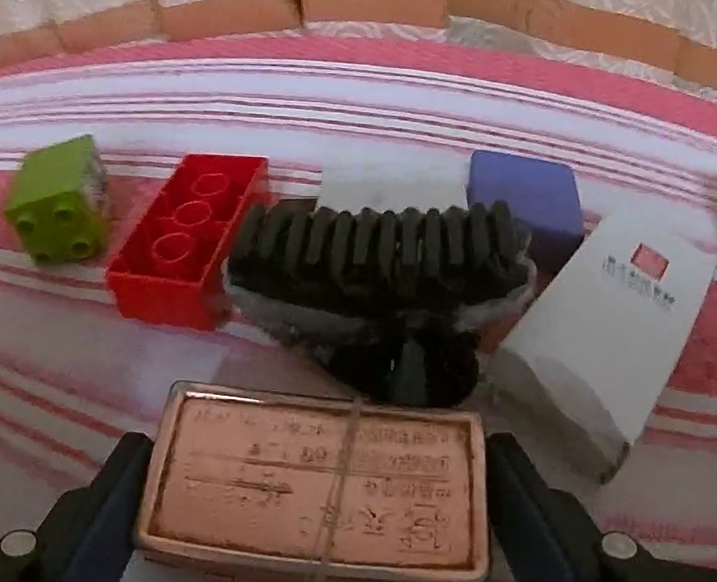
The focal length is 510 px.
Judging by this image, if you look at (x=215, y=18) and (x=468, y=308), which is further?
(x=215, y=18)

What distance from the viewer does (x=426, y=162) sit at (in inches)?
8.13

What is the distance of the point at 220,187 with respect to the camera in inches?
6.55

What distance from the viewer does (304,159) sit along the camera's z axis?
0.209m

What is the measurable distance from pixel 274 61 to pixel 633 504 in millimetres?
279

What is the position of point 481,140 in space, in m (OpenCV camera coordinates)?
(0.056, -0.067, 0.218)

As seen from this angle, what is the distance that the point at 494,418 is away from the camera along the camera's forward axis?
13.2 centimetres

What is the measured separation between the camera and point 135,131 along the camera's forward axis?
23.1 cm

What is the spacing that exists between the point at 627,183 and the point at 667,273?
8.7 centimetres

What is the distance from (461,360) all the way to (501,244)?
3.0 centimetres

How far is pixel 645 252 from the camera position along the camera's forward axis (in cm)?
13.6

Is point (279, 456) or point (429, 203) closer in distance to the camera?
point (279, 456)

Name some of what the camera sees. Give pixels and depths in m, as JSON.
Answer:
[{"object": "copper tin", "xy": [318, 493], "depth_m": 0.098}]

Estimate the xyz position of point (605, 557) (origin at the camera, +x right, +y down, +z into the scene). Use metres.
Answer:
(0.042, 0.043, 0.069)

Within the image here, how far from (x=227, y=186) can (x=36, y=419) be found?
0.097 metres

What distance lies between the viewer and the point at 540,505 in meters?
0.084

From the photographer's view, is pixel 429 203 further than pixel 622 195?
No

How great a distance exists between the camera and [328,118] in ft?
0.754
